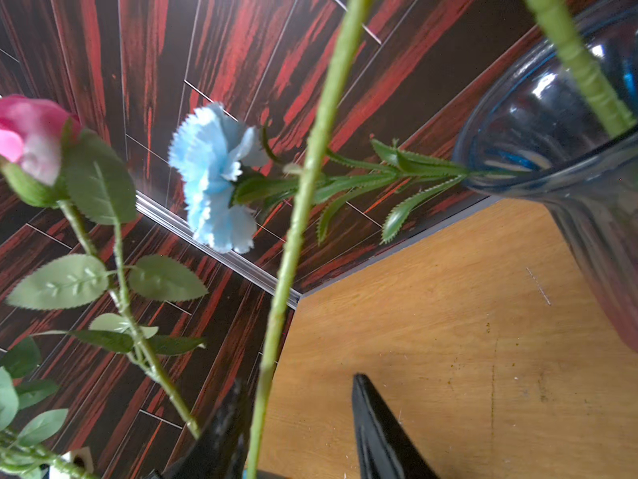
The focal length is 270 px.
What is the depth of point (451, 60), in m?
0.316
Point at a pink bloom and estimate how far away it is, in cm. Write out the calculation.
Position in the image: (21, 125)
Endpoints: (7, 159), (45, 100)
Size in the image = √((45 − 7)² + (159 − 100)²) = 70 px
Physical size ≈ 3.6 cm
Depth = focal length × physical size / size in the image = 270 × 3.6 / 70 = 13.9 cm
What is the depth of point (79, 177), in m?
0.148
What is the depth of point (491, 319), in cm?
31.4
